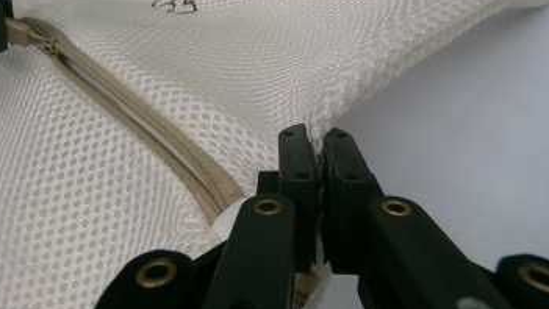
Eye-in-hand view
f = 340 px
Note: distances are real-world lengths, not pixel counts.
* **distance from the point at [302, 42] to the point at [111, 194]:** 4.7 inches
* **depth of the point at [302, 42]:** 7.2 inches
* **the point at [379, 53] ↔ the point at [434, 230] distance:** 2.9 inches
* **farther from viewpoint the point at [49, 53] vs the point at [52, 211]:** the point at [49, 53]
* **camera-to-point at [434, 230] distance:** 2.5 inches
